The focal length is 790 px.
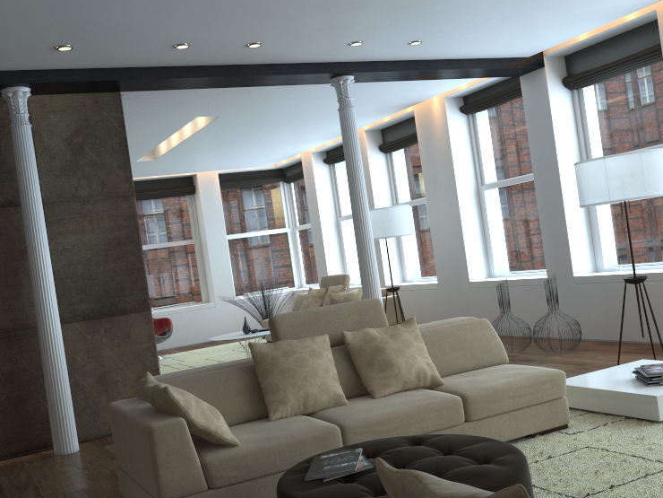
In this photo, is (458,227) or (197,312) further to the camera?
(197,312)

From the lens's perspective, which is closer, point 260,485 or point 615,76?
point 260,485

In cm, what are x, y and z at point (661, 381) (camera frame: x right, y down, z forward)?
(203, 82, 497)

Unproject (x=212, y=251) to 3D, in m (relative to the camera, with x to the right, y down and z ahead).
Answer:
(-2.13, 0.05, 14.19)

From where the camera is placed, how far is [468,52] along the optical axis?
25.4ft

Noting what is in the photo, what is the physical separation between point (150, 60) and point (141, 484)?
360cm

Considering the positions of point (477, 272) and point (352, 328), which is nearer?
point (352, 328)

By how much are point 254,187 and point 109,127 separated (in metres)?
8.28

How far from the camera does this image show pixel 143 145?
10330 millimetres

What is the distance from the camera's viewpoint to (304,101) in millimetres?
8969

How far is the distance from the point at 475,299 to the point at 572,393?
15.3 feet

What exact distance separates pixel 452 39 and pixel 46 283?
405 cm

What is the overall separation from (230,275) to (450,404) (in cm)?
1015

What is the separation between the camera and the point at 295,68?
281 inches

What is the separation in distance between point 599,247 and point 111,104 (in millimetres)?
5174

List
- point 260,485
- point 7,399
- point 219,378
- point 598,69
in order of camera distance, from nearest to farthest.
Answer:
point 260,485 < point 219,378 < point 7,399 < point 598,69

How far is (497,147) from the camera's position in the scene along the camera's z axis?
9826mm

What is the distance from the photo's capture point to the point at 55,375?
6.13 m

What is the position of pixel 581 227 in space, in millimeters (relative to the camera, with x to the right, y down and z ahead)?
(2639, -226, 8528)

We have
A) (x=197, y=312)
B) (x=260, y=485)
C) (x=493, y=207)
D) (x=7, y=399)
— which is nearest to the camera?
(x=260, y=485)

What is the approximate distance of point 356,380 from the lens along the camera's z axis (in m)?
4.82

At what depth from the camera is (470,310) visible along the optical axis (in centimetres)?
1008

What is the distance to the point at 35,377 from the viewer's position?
20.8 feet
